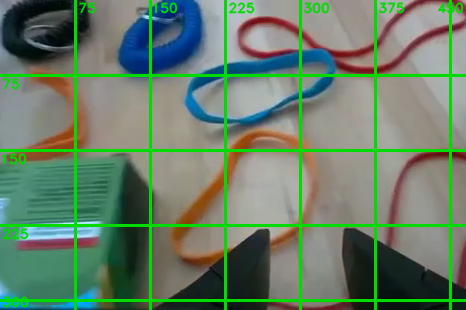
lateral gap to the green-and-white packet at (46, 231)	left: 8.0 centimetres
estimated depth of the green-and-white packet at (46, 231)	9.7 centimetres
